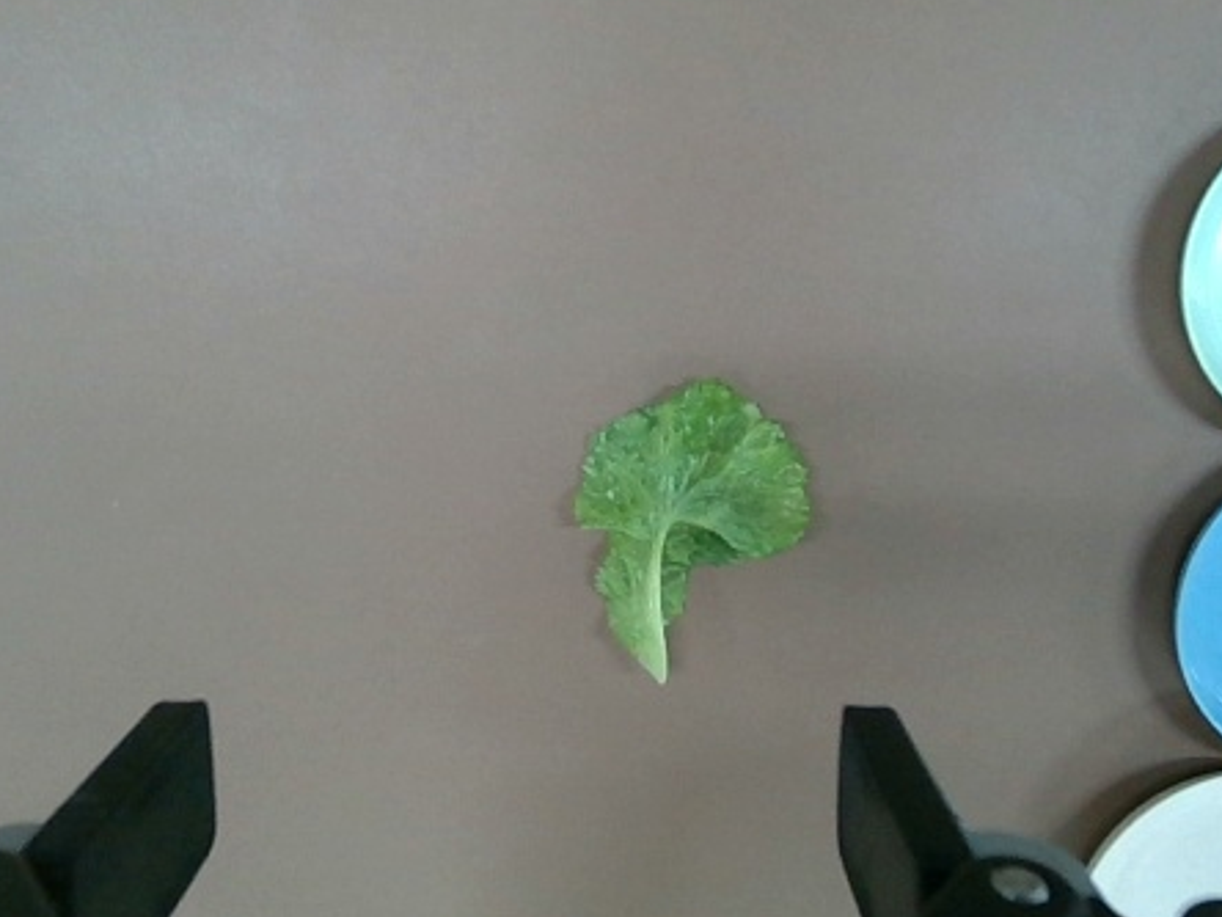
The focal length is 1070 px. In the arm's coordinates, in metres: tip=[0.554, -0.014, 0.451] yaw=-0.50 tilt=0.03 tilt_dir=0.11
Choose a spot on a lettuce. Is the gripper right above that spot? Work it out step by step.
Lettuce: at (686, 497)
Spot straight below the gripper: (555, 417)
Gap right in the picture ≈ 0.073 m
Gap up in the picture ≈ -0.043 m
Picture right, in the arm's axes = (cos(yaw), sin(yaw)) = (cos(-0.50), sin(-0.50)) = (0.878, -0.479)
Picture up, in the arm's axes = (-sin(yaw), cos(yaw)) = (0.479, 0.878)
Move = gap right * picture right + gap up * picture up = 0.073 * (0.878, -0.479) + (-0.043) * (0.479, 0.878) = (0.043, -0.073) m
New position = tip + move = (0.554, -0.014) + (0.043, -0.073) = (0.597, -0.087) m
Distance to move = sqrt(0.043^2 + (-0.073)^2) = 0.085 m
Lined up (within 0.02 m)? 0.085 >= 0.02, so no
